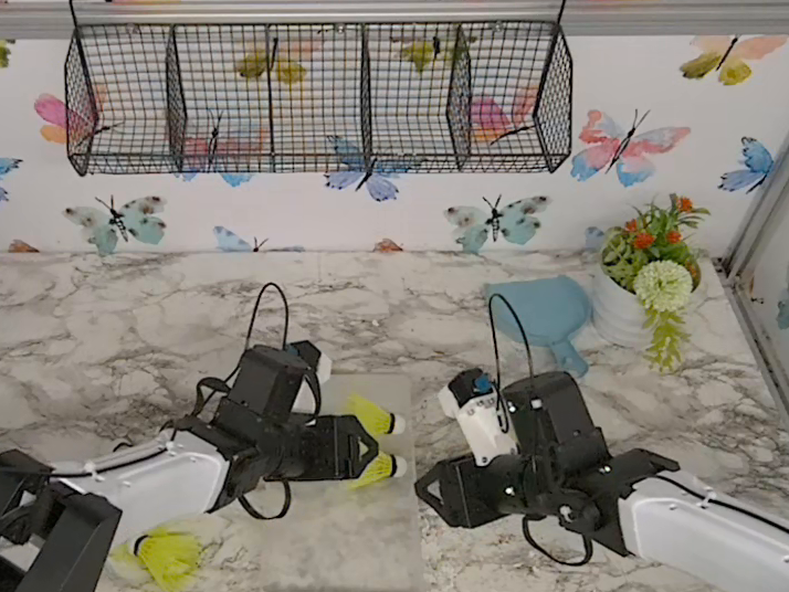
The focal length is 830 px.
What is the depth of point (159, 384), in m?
1.100
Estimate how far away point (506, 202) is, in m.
1.198
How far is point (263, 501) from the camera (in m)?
0.974
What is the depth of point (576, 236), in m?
1.240
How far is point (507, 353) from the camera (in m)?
1.137
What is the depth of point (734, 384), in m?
1.097
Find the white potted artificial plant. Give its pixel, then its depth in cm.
(651, 266), 101.5 cm
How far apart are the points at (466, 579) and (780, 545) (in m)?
0.441
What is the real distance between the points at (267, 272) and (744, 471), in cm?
68.2
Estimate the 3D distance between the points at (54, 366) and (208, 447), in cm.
50.0
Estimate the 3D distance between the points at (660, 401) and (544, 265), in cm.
27.2
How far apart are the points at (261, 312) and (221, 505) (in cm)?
50.1
